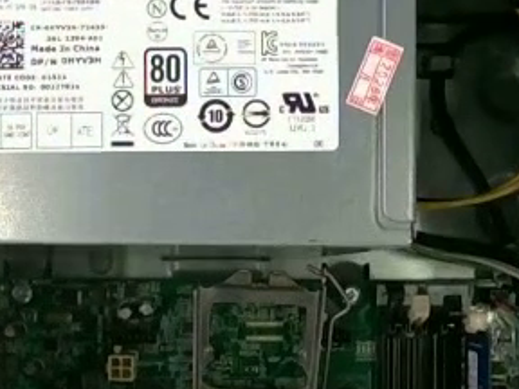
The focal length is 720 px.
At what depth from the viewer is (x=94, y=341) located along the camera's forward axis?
279 mm

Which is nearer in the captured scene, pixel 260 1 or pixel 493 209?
pixel 260 1

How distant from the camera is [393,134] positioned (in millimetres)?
151

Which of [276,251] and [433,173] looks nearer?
[276,251]

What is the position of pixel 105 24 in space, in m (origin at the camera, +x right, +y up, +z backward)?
(-0.032, 0.035, -0.149)

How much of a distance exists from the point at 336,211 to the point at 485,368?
0.463 feet

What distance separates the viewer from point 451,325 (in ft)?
0.905

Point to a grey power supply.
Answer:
(129, 51)

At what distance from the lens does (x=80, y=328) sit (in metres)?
0.278

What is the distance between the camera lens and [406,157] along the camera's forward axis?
15.0 centimetres

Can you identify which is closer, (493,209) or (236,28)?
(236,28)

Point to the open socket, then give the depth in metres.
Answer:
(258, 346), 0.283 metres

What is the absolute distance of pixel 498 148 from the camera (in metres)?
0.310

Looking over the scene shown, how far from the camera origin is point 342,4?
0.153 meters

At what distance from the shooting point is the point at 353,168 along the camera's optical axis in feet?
0.490

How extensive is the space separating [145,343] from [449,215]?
13.6 cm

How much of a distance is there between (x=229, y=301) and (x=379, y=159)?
0.402 feet

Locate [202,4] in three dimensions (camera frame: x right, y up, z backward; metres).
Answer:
(-0.012, 0.038, -0.151)

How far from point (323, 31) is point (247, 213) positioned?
4.0 cm
